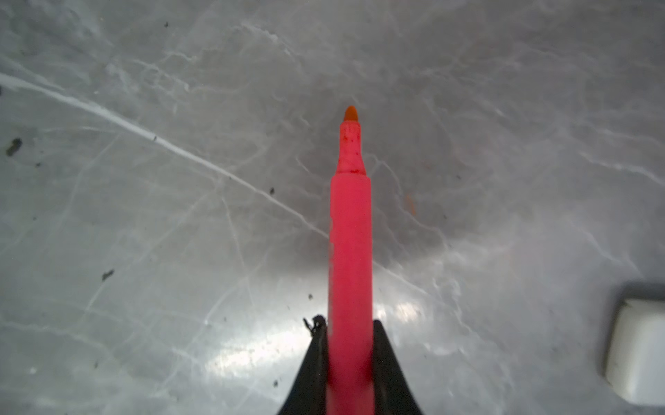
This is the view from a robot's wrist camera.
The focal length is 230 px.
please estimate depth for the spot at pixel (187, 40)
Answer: The depth of the spot at pixel (187, 40) is 4.5 inches.
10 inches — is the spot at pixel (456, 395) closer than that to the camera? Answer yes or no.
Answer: yes
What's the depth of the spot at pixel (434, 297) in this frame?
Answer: The spot at pixel (434, 297) is at a depth of 5.3 inches.
